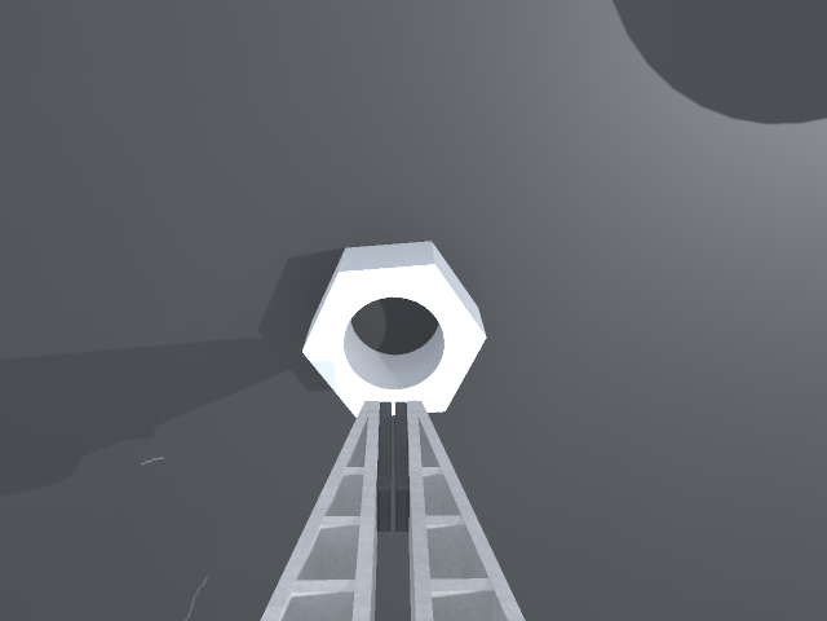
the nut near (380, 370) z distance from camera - 17.9 centimetres
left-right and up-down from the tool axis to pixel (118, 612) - Left by 8.9 centimetres / down by 9.8 centimetres
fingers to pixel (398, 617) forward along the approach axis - 4.7 centimetres
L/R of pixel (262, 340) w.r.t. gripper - Left
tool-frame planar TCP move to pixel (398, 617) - Right by 0.1 centimetres / down by 10.1 centimetres
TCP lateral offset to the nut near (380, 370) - Left by 0.3 centimetres
